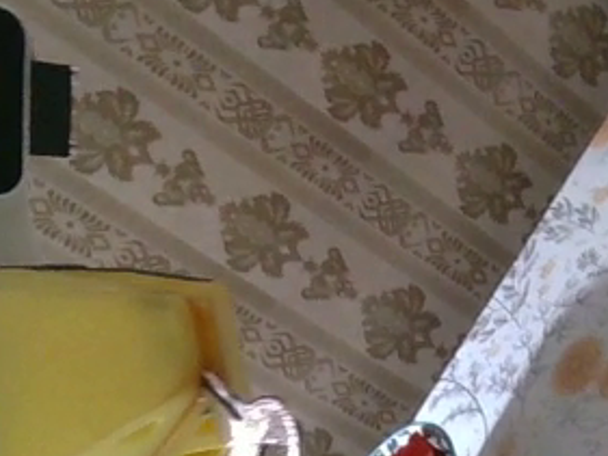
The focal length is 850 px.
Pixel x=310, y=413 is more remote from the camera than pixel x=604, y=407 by 10 inches.
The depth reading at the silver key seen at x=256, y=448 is 5 inches.
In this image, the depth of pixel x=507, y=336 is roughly 23 inches.
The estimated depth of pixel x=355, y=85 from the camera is 27 inches.
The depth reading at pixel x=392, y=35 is 27 inches.
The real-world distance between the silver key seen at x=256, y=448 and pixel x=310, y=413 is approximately 23 inches.
